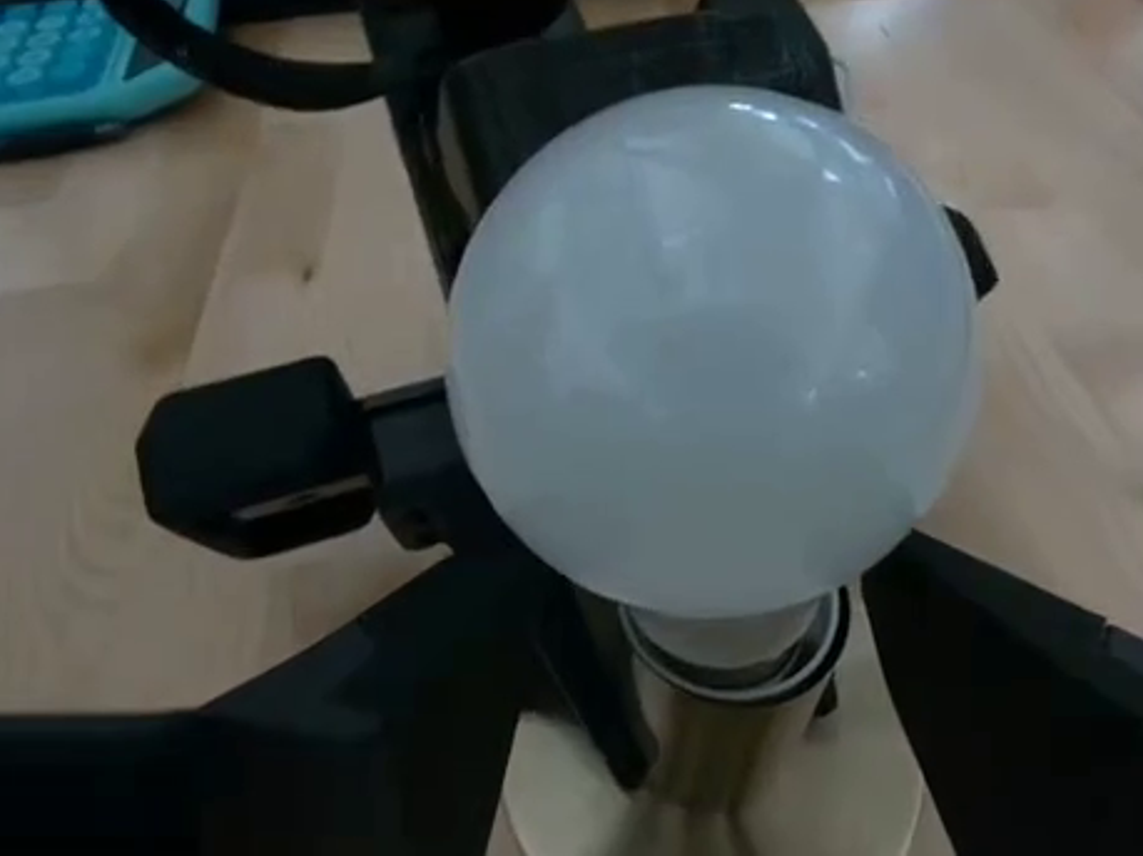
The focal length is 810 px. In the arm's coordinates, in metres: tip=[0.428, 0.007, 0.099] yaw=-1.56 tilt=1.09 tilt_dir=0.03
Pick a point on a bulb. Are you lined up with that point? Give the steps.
Bulb: pixel (715, 334)
Going straight down, the gripper lands at: (690, 714)
Offset right in the picture ≈ 0.000 m
Offset up in the picture ≈ -0.008 m (measured parallel to the ground, though from here the point appears above the landing spot)
Picture right, in the arm's axes = (cos(yaw), sin(yaw)) = (cos(-1.56), sin(-1.56)) = (0.011, -1.000)
Picture up, in the arm's axes = (-sin(yaw), cos(yaw)) = (1.000, 0.011)
Move = offset right · picture right + offset up · picture up = 0.000 · (0.011, -1.000) + (-0.008) · (1.000, 0.011) = (-0.008, 0.000) m
Target = tip + move = (0.428, 0.007) + (-0.008, 0.000) = (0.420, 0.007) m
Distance to move = √((-0.008)² + 0.000²) = 0.008 m
Lined up (within 0.02 m)? 0.008 < 0.02, so yes
